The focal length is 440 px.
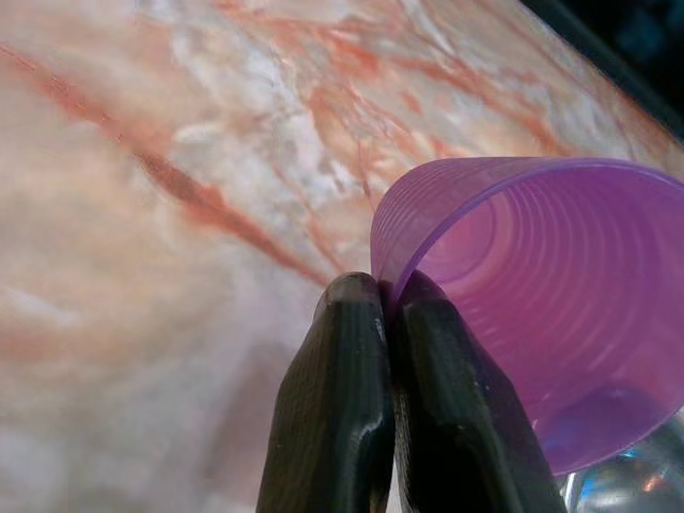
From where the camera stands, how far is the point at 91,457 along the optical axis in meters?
0.14

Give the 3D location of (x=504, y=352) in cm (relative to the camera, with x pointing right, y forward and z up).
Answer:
(5.2, 14.2, -3.2)

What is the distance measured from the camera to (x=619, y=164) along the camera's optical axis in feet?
0.26

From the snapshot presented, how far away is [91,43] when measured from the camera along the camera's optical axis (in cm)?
23.5

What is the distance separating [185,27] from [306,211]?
150mm

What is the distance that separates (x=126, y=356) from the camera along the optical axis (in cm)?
16.4

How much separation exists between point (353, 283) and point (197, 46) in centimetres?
25.5

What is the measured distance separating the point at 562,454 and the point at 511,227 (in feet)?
0.25

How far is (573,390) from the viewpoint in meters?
0.12

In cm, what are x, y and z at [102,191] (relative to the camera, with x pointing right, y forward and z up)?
(-11.1, 19.5, 2.9)

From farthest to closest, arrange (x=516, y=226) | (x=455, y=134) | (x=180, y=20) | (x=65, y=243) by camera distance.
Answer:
1. (x=455, y=134)
2. (x=180, y=20)
3. (x=65, y=243)
4. (x=516, y=226)

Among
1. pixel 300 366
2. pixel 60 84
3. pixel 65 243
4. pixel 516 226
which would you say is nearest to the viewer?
pixel 300 366

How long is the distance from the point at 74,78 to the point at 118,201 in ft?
0.25

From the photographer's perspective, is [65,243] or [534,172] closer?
[534,172]

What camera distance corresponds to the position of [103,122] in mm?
213

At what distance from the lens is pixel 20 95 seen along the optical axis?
19.9cm

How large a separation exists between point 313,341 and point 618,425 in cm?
8.7

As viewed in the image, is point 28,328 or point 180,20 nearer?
point 28,328

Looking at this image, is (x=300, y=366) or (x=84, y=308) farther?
(x=84, y=308)

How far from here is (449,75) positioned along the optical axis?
435mm

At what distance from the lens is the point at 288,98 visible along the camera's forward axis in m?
0.29

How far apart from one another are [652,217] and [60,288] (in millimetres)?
194

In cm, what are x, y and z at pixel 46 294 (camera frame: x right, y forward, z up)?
(-11.3, 16.2, -1.4)
